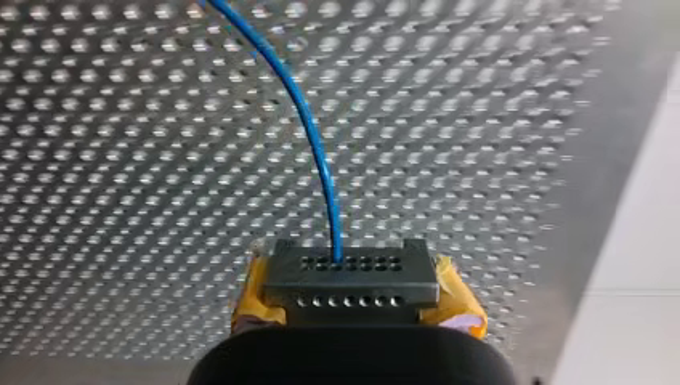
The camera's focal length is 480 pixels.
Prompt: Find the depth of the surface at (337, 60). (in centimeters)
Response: 30.7

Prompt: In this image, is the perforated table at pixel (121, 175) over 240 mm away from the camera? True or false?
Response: True

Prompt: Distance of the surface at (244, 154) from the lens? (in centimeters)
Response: 35.1

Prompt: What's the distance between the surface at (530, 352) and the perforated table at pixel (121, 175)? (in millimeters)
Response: 389

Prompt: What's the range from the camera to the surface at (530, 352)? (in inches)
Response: 17.9

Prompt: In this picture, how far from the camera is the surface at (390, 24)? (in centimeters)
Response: 29.2

